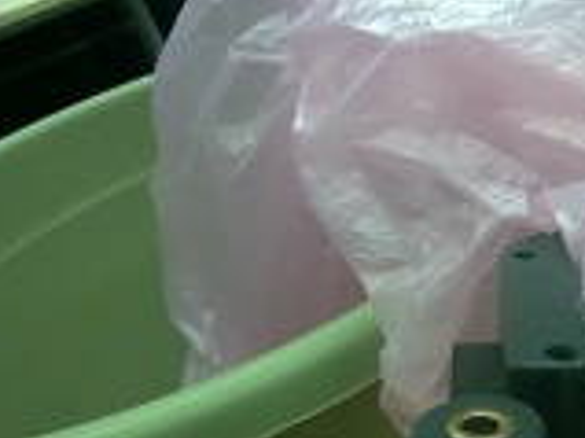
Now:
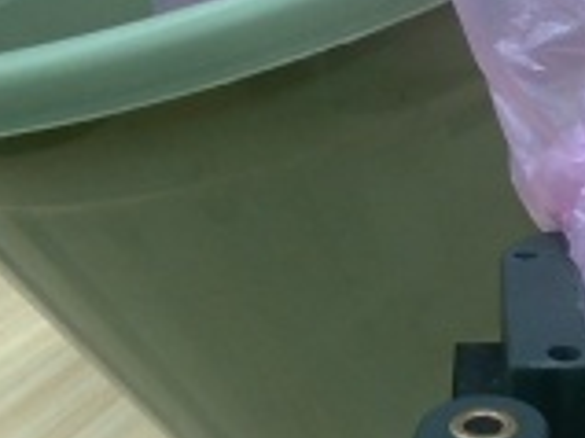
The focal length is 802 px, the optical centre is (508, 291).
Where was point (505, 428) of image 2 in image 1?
on the gripper
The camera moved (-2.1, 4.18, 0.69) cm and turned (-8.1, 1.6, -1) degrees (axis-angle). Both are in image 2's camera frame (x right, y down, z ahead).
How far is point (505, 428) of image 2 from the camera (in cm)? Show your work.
Same point in image 1: it moves with the camera, so can't triangulate
Estimated depth ≈ 7.5 cm
